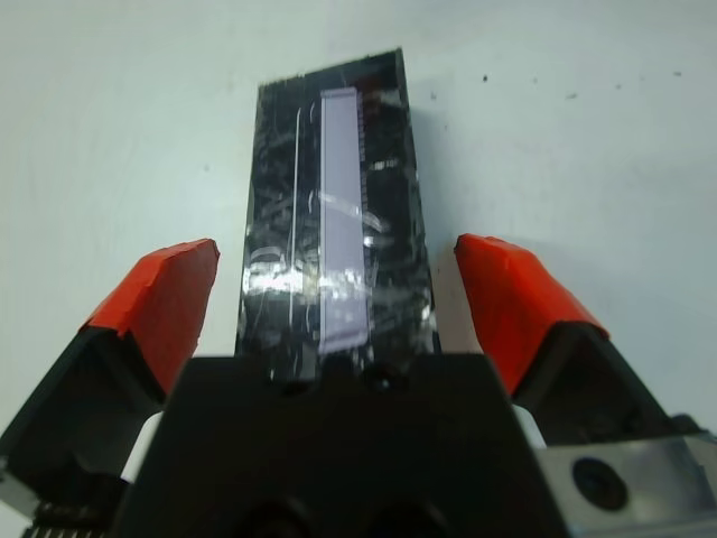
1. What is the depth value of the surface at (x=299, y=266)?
10.3 centimeters or so.
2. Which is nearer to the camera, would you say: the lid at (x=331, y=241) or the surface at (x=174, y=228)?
The lid at (x=331, y=241), it seems.
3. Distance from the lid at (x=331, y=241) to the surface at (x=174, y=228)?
approx 8.5 centimeters
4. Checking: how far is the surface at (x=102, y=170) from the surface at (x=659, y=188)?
roughly 22.9 centimeters
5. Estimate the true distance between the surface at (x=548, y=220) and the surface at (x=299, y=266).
It's about 8.9 centimeters.
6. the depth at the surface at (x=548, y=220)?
Somewhere near 11.8 centimeters.
